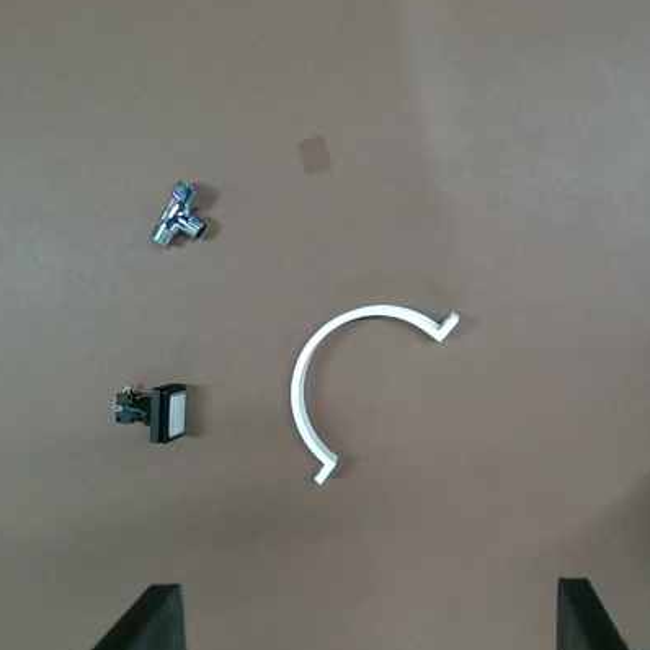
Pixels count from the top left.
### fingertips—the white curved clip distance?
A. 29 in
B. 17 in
B.

